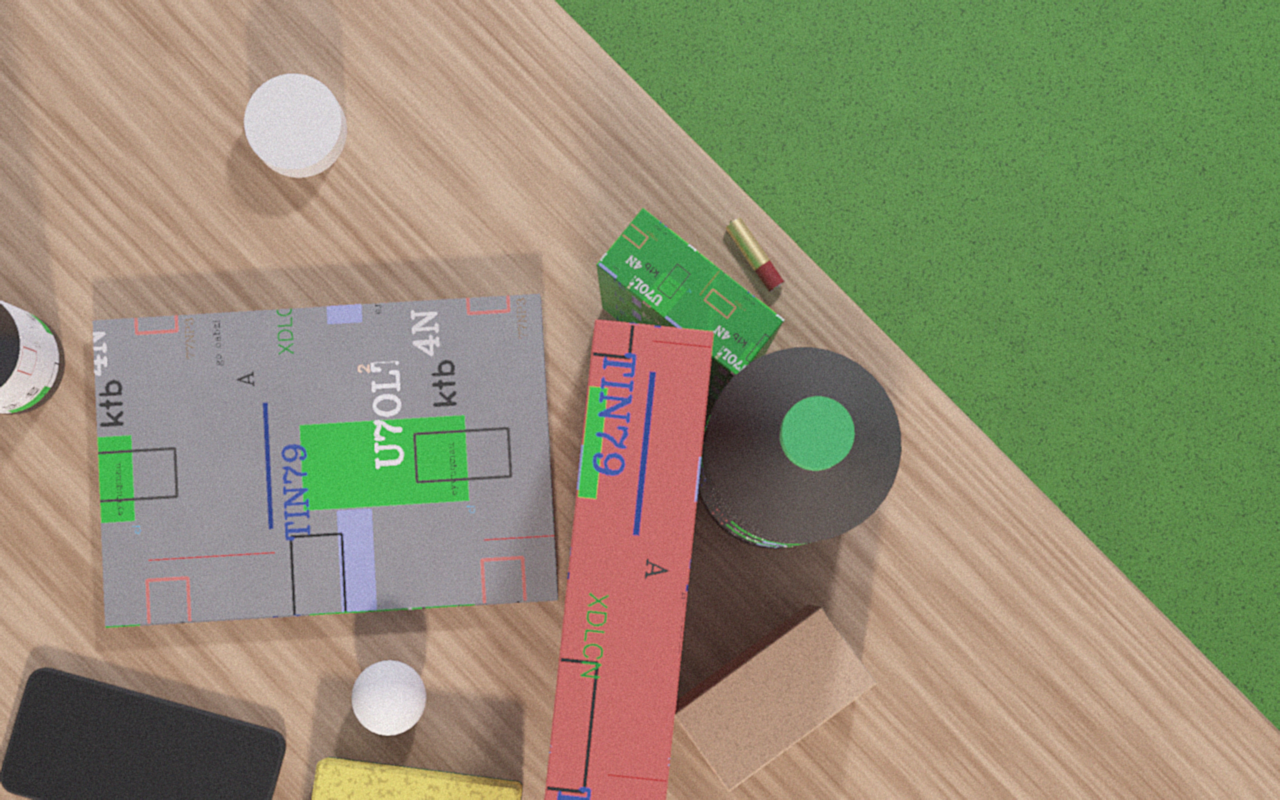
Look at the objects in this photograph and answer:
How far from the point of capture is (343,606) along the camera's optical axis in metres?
1.222

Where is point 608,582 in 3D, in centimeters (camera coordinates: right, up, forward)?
(-1.3, -7.8, 95.2)

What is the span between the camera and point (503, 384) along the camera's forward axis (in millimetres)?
1232

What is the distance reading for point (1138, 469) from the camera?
79.90 inches

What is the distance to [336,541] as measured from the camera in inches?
48.23

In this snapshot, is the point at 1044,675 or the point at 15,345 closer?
the point at 15,345

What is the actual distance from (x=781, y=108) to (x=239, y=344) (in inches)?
36.39

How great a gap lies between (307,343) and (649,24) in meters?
0.906

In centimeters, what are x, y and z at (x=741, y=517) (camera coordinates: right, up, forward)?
(4.6, -5.3, 100.6)

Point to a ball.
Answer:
[388, 697]

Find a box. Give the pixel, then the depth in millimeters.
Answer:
(772, 695), 1139 millimeters

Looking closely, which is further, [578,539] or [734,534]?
[734,534]

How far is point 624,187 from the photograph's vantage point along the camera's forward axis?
125.4 cm

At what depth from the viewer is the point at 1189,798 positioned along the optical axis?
1.227 meters

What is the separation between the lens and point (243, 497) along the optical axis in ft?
4.025

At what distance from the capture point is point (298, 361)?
1.233 metres

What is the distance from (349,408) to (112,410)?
0.130 metres

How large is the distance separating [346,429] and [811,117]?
0.926m

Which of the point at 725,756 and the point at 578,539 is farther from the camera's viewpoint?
the point at 725,756
